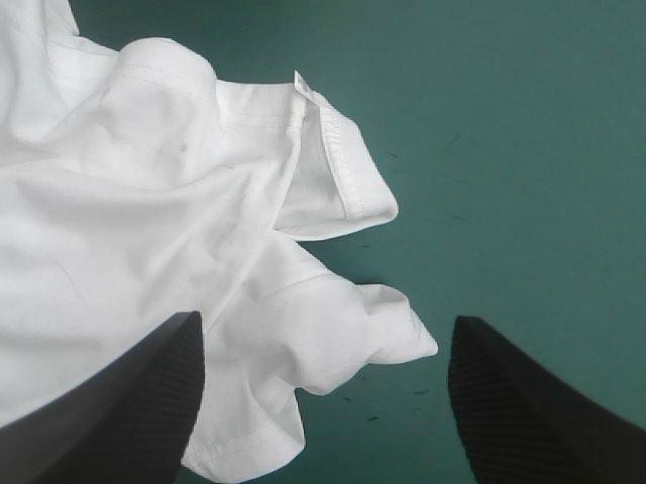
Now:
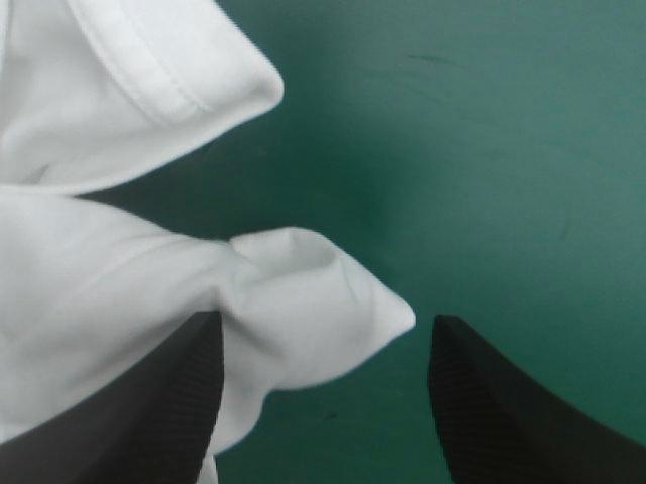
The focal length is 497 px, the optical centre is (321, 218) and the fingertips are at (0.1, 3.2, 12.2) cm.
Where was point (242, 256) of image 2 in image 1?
[360, 291]
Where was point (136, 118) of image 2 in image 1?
[341, 212]
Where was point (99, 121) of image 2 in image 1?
[326, 210]
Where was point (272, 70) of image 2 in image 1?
[396, 205]
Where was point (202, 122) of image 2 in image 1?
[359, 221]
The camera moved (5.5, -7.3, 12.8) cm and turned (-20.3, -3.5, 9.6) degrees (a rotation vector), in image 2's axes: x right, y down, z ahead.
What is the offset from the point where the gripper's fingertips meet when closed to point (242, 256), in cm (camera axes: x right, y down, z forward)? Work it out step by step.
Match in image 1: (360, 291)
Lens distortion: small
Without the rotation = (360, 291) rotated by (20.3, 3.5, -9.6) degrees = (388, 103)
Disparity in y = 103 − 256 = -153 px
Pixels from centre = 103 − 218 = -115 px
Depth = (focal length × move down − pixels from centre × move ahead) ÷ disparity = (497 × (-7.3) − (-115) × 12.8) ÷ (-153) = (-3628.1 − (-1472)) ÷ (-153) = -2156.1 ÷ (-153) = 14.1 cm
Right of the camera = (x − centre x) × depth ÷ focal length = (242 − 321) × 14.1 ÷ 497 = -2.2 cm
Down from the camera = (y − centre y) × depth ÷ focal length = (256 − 218) × 14.1 ÷ 497 = 1.1 cm
Offset = (right, down, depth) − fingertips = (-2.2, 1.1, 14.1) − (0.1, 3.2, 12.2) = (-2.3, -2.1, 1.9) cm
Between the fingers? no
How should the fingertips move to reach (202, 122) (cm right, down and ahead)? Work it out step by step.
Match in image 1: (359, 221)
Lens distortion: small
Without the rotation = (359, 221) rotated by (20.3, 3.5, -9.6) degrees = (378, 28)
Disparity in x = 378 − 202 = 176 px
Pixels from centre = 378 − 321 = 57 px
Depth = (focal length × move right − pixels from centre × move ahead) ÷ disparity = (497 × 5.5 − 57 × 12.8) ÷ 176 = (2733.5 − 729.6) ÷ 176 = 2003.9 ÷ 176 = 11.4 cm
Right of the camera = (x − centre x) × depth ÷ focal length = (202 − 321) × 11.4 ÷ 497 = -2.7 cm
Down from the camera = (y − centre y) × depth ÷ focal length = (122 − 218) × 11.4 ÷ 497 = -2.2 cm
Offset = (right, down, depth) − fingertips = (-2.7, -2.2, 11.4) − (0.1, 3.2, 12.2) = (-2.8, -5.4, -0.8) cm
Between the fingers? no
